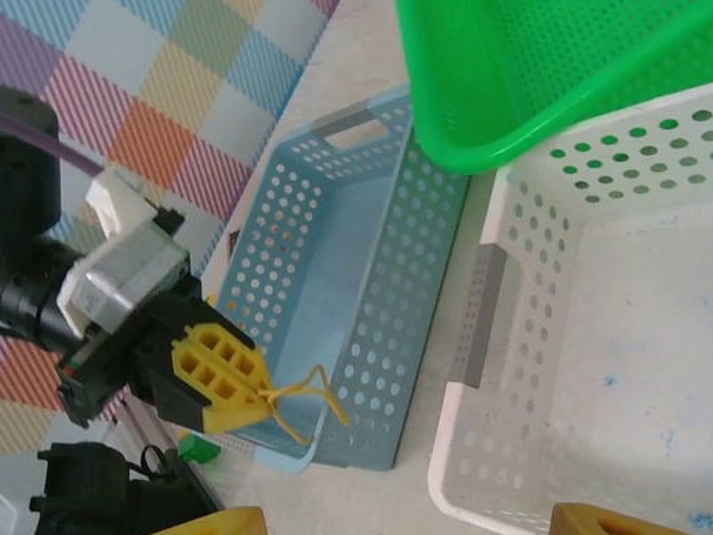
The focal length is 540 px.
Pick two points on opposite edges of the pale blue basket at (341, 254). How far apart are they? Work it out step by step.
Actual size ~ 29.5 cm
Edges: (282, 468), (382, 95)
Size in pixels = sqrt((382 - 282)**2 + (468 - 95)**2) = 386 px
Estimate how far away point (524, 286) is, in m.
0.314
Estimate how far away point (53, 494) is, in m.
0.454
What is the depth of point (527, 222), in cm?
31.6
